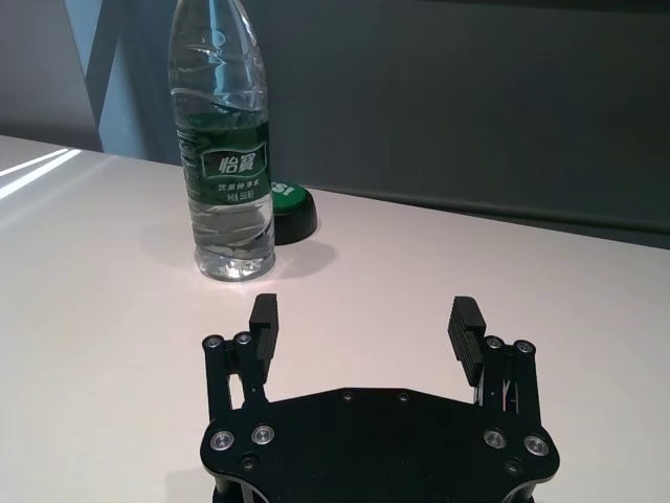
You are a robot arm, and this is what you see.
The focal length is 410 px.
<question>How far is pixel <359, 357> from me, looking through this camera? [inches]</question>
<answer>10.1 inches</answer>
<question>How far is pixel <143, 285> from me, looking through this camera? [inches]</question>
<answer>12.1 inches</answer>
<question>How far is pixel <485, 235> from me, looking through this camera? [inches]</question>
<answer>15.9 inches</answer>
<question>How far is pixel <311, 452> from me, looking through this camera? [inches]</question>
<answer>3.8 inches</answer>
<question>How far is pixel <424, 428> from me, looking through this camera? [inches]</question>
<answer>4.0 inches</answer>
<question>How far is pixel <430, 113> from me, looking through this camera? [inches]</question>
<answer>27.2 inches</answer>
